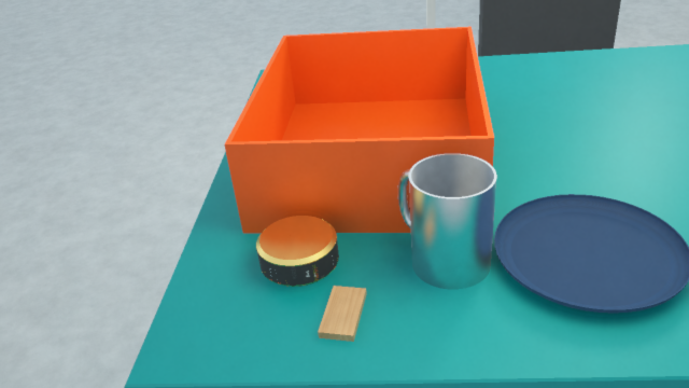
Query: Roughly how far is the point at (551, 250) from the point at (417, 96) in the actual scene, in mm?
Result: Around 402 mm
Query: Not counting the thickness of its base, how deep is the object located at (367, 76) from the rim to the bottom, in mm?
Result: Around 112 mm
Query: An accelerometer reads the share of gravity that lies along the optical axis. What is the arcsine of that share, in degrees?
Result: Around 33°
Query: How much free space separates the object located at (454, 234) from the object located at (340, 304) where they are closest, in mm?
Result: Around 57 mm
